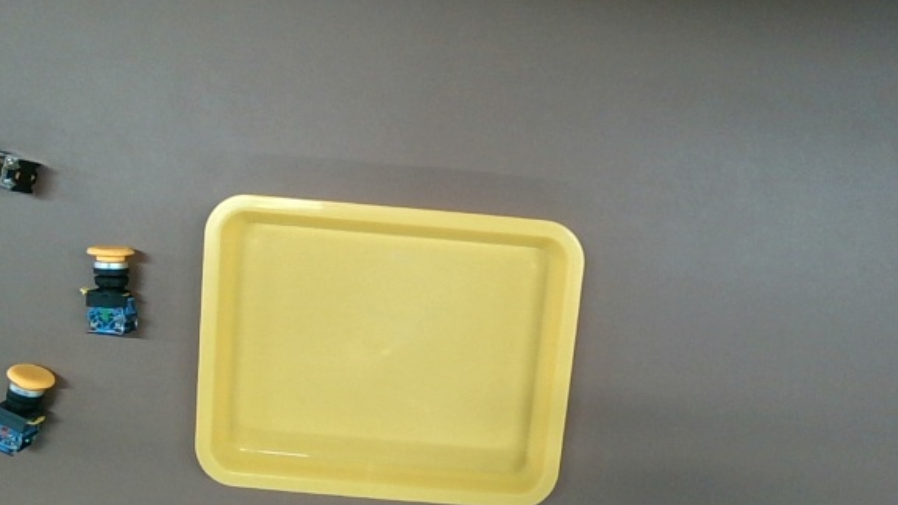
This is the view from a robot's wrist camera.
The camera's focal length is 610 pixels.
Input: Camera-to-yellow buttons seen at x=17, y=410 range (metres)?
Output: 0.548
Input: What's the actual width across the yellow tray seen at x=387, y=348 (metres)?
Output: 0.335
Input: Find the distance between the yellow tray seen at x=387, y=348 and the camera. Answer in metres.
Output: 0.566
Input: Estimate, in the real 3D scene, the distance from the yellow tray seen at x=387, y=348 to the yellow buttons seen at x=17, y=410. Answer in metres.
Output: 0.343
